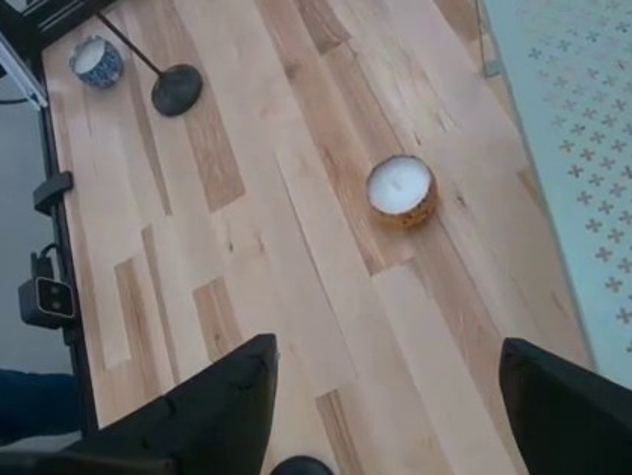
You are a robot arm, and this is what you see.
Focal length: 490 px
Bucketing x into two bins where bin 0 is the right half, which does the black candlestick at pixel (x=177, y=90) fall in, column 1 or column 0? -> column 1
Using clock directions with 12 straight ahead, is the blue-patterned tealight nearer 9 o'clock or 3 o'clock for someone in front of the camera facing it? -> 3 o'clock
